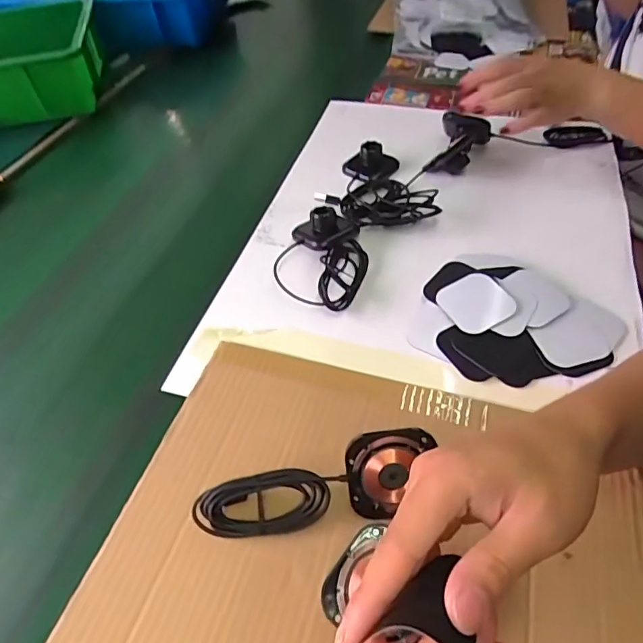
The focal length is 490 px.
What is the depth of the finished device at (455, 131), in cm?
57.8
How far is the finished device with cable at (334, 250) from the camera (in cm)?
47.0
